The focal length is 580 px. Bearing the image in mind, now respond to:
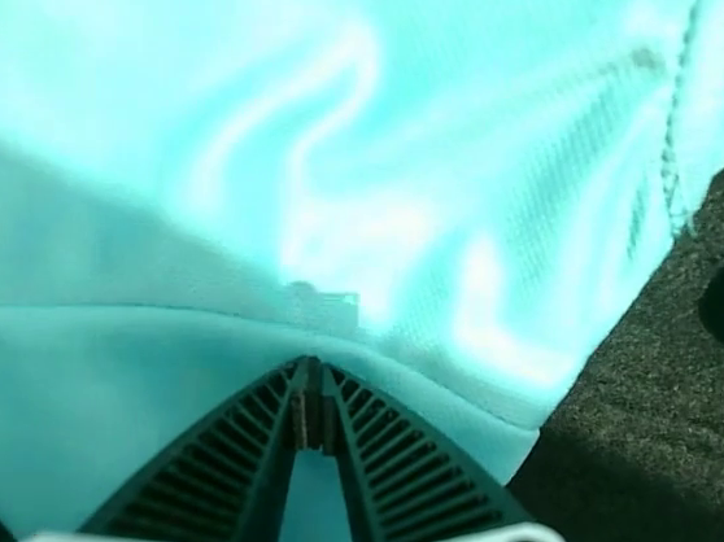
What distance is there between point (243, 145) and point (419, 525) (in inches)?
3.36

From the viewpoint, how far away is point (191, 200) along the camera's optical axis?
13.0cm

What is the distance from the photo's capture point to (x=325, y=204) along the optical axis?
0.427 feet

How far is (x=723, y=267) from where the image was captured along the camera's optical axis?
14.0cm

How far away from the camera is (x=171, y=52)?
0.413ft

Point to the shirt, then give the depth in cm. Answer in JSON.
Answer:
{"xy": [321, 144], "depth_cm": 12.8}

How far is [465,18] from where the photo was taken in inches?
4.87

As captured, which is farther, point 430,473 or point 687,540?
point 687,540

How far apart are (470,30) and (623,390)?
0.094m

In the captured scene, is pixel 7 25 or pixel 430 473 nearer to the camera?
pixel 430 473

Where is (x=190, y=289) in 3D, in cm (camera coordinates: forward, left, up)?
(13.3, 3.9, -0.4)

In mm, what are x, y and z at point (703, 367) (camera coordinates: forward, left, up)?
(146, -85, -24)

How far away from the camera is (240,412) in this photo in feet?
0.353

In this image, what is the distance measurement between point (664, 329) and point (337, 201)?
85mm

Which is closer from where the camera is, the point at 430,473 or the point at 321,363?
the point at 430,473

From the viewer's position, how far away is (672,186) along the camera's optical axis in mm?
128

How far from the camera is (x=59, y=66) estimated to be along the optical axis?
126mm

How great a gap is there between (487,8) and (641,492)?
12.6 cm
